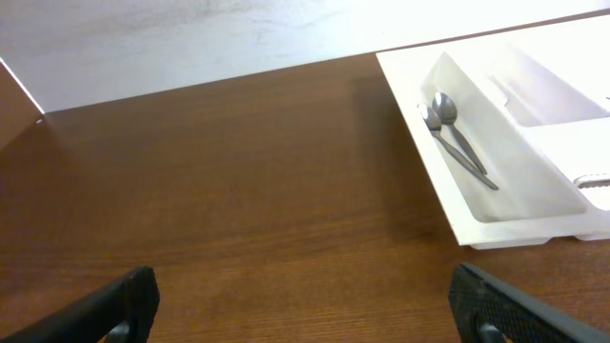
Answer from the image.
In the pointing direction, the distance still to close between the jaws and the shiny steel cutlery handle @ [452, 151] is twenty-five centimetres.
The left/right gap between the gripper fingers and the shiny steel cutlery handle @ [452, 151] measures sixteen centimetres right.
